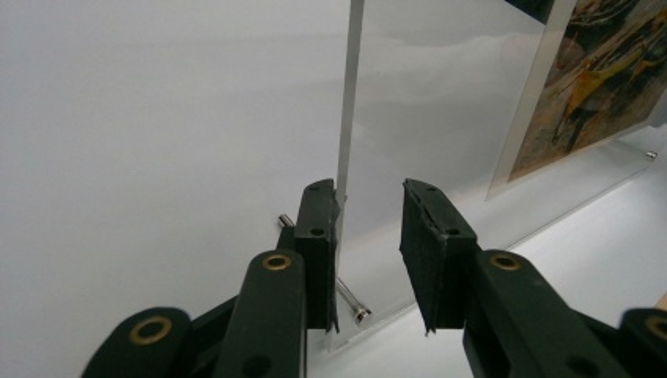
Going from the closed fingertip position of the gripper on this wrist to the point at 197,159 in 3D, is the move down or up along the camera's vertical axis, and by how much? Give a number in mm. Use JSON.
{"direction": "up", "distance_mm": 24}

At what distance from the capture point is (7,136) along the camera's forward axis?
0.561ft

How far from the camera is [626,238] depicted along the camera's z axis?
0.747 ft

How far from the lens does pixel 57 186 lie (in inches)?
6.26

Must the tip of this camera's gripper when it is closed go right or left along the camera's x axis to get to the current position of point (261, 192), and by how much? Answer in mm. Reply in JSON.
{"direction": "left", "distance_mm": 48}

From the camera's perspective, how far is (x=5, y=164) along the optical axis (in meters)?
0.16

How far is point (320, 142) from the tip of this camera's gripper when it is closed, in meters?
0.12

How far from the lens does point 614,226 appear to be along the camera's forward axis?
0.768ft

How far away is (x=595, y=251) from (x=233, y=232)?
0.22 meters

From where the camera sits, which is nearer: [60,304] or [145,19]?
[60,304]

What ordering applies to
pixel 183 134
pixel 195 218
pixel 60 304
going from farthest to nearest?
pixel 183 134 > pixel 195 218 > pixel 60 304

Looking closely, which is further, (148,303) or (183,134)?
(183,134)

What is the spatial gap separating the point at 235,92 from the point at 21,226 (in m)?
0.14

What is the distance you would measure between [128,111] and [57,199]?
0.07 meters

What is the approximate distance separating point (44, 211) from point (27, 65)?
0.12m

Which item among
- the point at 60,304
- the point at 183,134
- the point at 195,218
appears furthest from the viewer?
the point at 183,134

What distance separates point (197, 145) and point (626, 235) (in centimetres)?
28.5

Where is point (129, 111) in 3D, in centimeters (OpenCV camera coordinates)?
(-12.1, -4.6, 20.1)

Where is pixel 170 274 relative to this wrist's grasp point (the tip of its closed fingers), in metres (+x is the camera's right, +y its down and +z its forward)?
(-0.079, 0.029, 0.030)

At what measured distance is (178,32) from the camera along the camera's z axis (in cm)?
27.1

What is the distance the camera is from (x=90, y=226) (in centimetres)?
15.0

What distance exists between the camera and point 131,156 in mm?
180

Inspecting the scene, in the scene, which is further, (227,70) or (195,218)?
(227,70)

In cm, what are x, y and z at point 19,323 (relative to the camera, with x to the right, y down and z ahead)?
(-11.2, 4.8, 12.1)

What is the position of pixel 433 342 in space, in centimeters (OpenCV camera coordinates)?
(4.4, 6.8, 15.1)

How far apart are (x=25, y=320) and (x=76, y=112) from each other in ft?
0.39

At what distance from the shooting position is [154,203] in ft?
0.54
